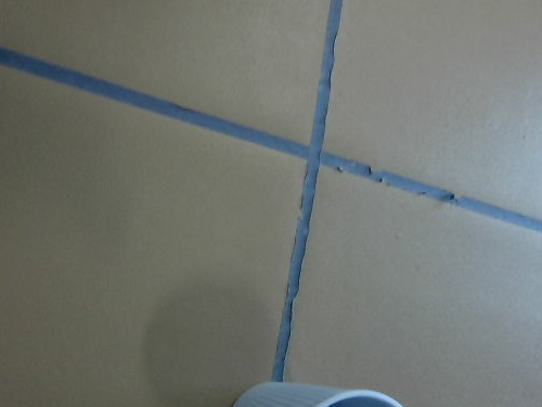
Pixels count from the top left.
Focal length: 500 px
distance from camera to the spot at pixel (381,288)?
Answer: 366mm
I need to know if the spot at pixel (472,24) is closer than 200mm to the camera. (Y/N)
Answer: N
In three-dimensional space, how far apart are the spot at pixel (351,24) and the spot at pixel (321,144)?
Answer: 101mm
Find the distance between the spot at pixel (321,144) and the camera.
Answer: 365mm
